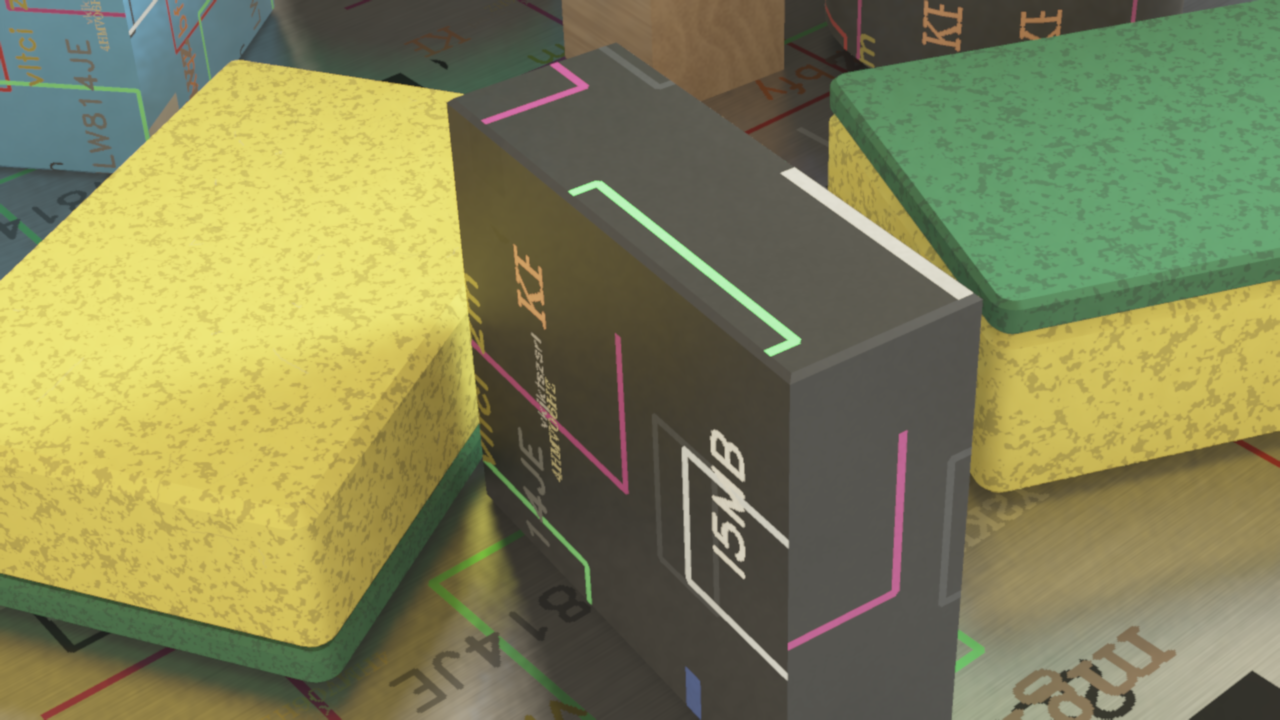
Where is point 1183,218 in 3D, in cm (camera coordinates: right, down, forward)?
(8.2, -2.1, 32.0)

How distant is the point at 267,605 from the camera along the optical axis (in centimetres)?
29.2

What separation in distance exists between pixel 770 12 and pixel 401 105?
9.4cm

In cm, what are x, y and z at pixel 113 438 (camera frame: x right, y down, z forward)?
(-7.3, 1.1, 29.5)

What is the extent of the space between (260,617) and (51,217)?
13.8 cm

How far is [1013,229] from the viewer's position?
1.047 ft

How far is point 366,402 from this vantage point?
0.983 ft

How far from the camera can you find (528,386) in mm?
300

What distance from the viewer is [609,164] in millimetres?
272

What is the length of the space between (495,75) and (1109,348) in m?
0.171

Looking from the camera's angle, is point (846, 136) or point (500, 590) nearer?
point (500, 590)

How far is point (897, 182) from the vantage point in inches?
13.18

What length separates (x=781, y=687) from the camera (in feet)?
0.868

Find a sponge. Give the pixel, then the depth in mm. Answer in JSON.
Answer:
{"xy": [243, 375], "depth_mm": 306}

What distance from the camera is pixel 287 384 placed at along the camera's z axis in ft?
0.996

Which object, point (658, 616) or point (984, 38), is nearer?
point (658, 616)

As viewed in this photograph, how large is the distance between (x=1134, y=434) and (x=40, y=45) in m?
0.214

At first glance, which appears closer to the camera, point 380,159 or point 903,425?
point 903,425
